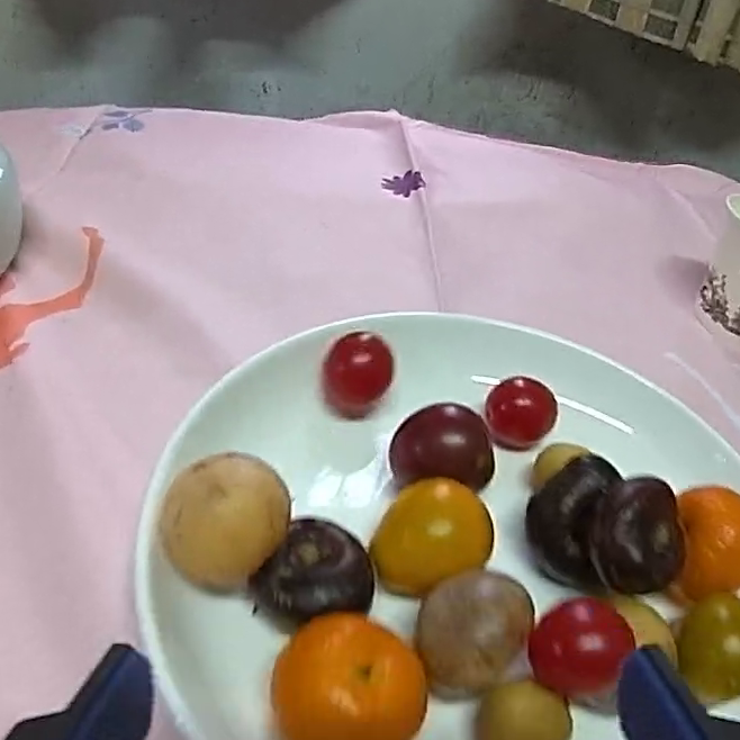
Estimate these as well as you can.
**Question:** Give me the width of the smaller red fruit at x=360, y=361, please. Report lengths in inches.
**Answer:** 1.1 inches

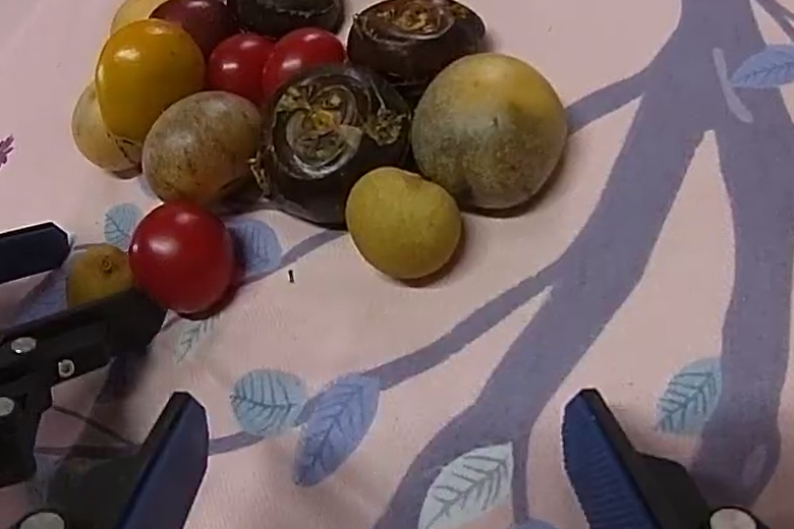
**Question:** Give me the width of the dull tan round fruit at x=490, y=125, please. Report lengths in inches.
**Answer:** 1.5 inches

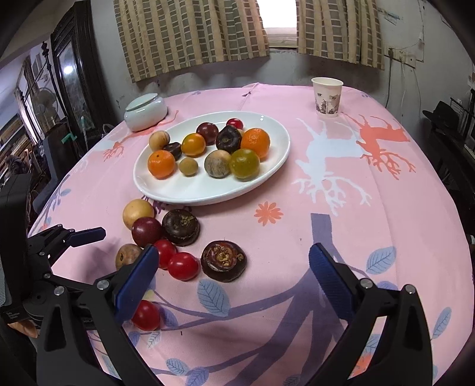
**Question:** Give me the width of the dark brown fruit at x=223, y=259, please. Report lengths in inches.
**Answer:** 1.6 inches

